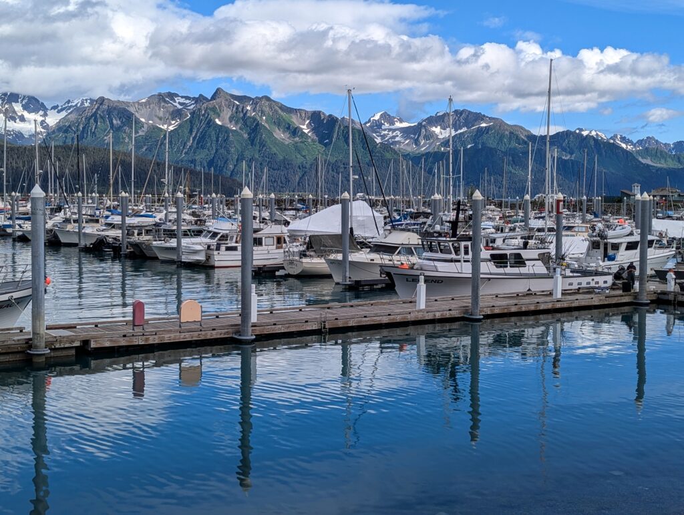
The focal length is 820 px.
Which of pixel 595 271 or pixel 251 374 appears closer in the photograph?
pixel 251 374

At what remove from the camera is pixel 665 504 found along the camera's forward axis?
547 inches

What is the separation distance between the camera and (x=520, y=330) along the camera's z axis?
31266 millimetres

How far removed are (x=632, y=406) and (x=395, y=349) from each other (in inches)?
358

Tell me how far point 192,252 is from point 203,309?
72.1 feet

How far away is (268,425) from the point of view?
1833cm

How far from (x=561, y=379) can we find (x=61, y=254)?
53.3 metres

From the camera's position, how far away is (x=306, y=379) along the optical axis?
74.7ft

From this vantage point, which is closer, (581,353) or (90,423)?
(90,423)

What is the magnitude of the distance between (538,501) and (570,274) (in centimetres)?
2750

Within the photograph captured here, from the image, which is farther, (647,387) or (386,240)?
(386,240)

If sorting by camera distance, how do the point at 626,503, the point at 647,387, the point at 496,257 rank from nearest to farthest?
1. the point at 626,503
2. the point at 647,387
3. the point at 496,257

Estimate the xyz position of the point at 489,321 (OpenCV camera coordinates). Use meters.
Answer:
(5.90, 2.57, 32.66)

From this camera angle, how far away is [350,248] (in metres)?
49.0

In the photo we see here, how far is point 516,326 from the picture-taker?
3216 centimetres

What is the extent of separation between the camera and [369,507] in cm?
1369

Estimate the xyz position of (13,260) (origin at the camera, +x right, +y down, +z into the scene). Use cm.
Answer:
(-2428, 25, 6028)

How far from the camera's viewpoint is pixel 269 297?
4175cm

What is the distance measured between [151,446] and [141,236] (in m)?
53.6

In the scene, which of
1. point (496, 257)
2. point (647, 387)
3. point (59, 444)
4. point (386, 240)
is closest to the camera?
point (59, 444)

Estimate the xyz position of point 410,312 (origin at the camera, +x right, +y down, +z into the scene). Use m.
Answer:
(2.62, 2.09, 31.17)

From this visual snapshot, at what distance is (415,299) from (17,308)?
15.4 meters

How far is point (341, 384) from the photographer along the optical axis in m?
22.3
